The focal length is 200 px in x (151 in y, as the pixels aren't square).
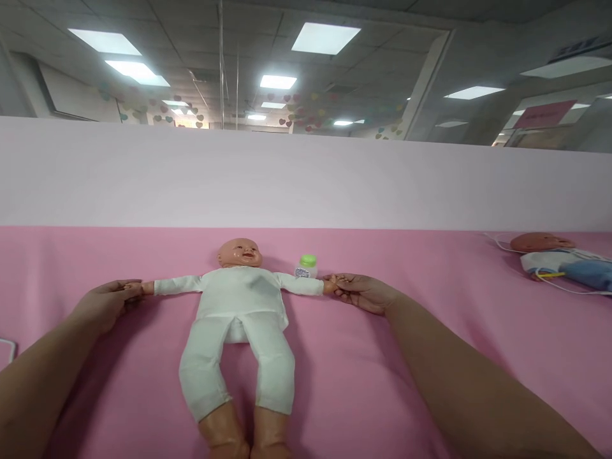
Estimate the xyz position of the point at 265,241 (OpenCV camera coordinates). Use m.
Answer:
(-0.150, 0.058, 0.724)

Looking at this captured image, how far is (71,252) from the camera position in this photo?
47.4 cm

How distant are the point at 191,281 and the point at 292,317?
0.813 ft

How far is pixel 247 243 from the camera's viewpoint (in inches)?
20.00

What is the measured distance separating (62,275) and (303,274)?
0.643 metres

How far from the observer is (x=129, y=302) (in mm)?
347

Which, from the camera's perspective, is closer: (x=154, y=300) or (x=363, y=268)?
(x=154, y=300)

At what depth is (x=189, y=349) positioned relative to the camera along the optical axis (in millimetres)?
277

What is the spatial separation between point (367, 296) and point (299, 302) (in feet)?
0.468

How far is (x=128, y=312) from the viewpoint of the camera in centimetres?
33.2

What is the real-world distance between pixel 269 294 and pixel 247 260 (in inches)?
4.48

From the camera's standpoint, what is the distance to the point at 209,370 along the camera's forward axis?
0.255 m

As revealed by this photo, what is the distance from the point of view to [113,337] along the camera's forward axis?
0.955 feet

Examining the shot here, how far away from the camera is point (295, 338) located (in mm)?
385

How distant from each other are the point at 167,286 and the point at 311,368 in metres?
0.336

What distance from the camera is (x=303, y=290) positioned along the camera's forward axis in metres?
0.466

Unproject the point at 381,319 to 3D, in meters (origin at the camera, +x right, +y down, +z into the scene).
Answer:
(0.146, 0.246, 0.469)

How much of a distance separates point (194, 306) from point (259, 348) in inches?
8.17

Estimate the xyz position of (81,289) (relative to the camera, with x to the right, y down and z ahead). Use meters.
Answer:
(-0.542, 0.195, 0.380)
